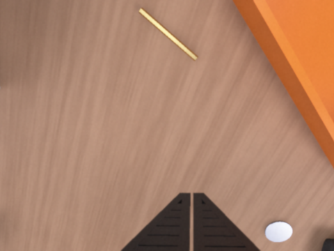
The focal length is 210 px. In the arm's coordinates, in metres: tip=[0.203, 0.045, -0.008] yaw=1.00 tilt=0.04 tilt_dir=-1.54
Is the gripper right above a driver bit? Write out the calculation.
Driver bit: at (167, 33)
Spot straight below the gripper: (195, 130)
Offset right in the image: about -0.019 m
Offset up in the image: about 0.069 m
Image right, in the arm's axes = (cos(yaw), sin(yaw)) = (cos(1.00), sin(1.00)) = (0.540, 0.841)
Image up, in the arm's axes = (-sin(yaw), cos(yaw)) = (-0.841, 0.540)
Move = offset right * image right + offset up * image up = -0.019 * (0.540, 0.841) + 0.069 * (-0.841, 0.540) = (-0.068, 0.021) m
Goal = tip + move = (0.203, 0.045) + (-0.068, 0.021) = (0.135, 0.066) m
Length of the move = sqrt((-0.068)^2 + 0.021^2) = 0.071 m
Lined up (within 0.02 m)? 0.071 >= 0.02, so no
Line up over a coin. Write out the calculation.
Coin: at (278, 231)
Spot straight below the gripper: (195, 130)
Offset right in the image: about 0.077 m
Offset up in the image: about -0.096 m
Image right, in the arm's axes = (cos(yaw), sin(yaw)) = (cos(1.00), sin(1.00)) = (0.540, 0.841)
Image up, in the arm's axes = (-sin(yaw), cos(yaw)) = (-0.841, 0.540)
Move = offset right * image right + offset up * image up = 0.077 * (0.540, 0.841) + (-0.096) * (-0.841, 0.540) = (0.122, 0.013) m
Goal = tip + move = (0.203, 0.045) + (0.122, 0.013) = (0.325, 0.058) m
Length of the move = sqrt(0.122^2 + 0.013^2) = 0.123 m
Lined up already (within 0.02 m)? 0.123 >= 0.02, so no
